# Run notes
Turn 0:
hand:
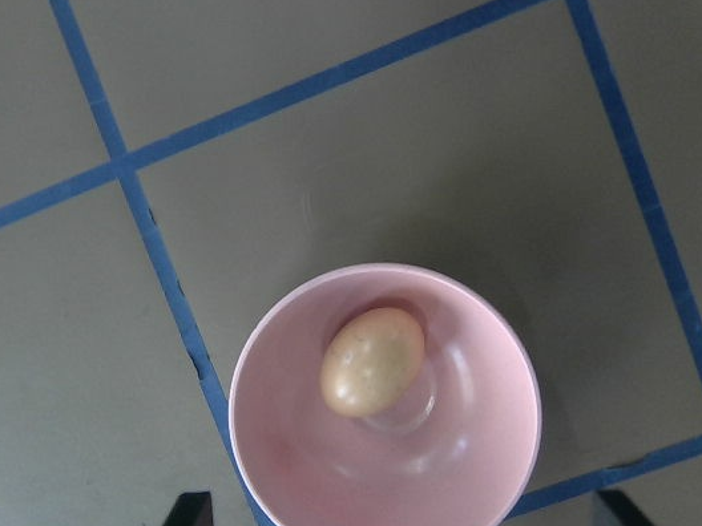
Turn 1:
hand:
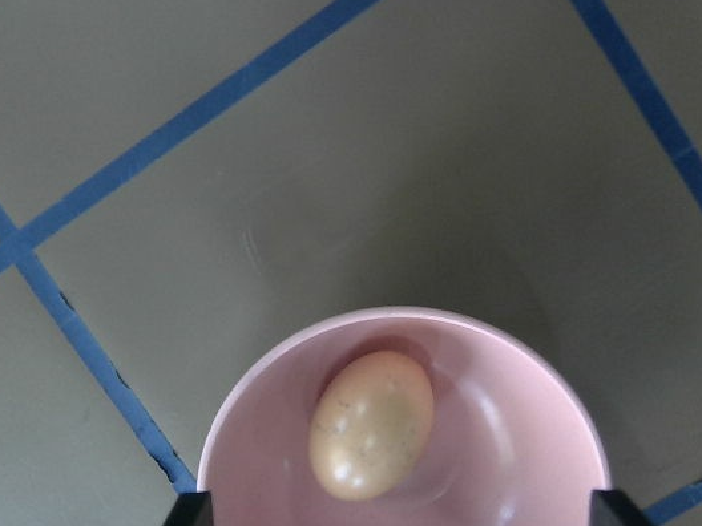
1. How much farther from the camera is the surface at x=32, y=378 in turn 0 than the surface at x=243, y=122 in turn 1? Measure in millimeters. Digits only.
89
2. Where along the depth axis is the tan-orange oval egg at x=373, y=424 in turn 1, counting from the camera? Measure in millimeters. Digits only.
217
